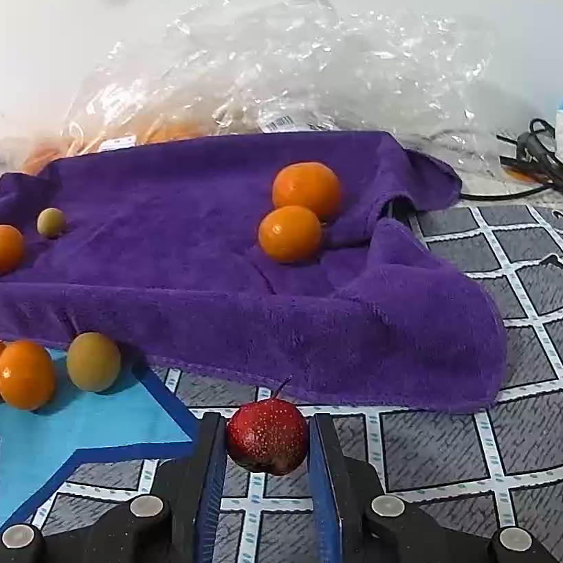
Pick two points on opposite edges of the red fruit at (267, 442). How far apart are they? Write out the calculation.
Real span: about 2.0 cm
Edge pixels: (267, 398), (267, 472)
Span in the image = 472 - 398 = 74 px
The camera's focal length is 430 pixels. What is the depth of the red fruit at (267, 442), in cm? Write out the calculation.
Depth = focal length * real span / span in the image = 430 * 2.0 / 74 = 11.6 cm
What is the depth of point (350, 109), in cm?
33.6
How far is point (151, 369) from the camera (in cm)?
19.1
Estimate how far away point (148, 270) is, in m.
0.246
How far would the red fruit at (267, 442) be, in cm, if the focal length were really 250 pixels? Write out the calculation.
Depth = focal length * real span / span in the image = 250 * 2.0 / 74 = 6.8 cm
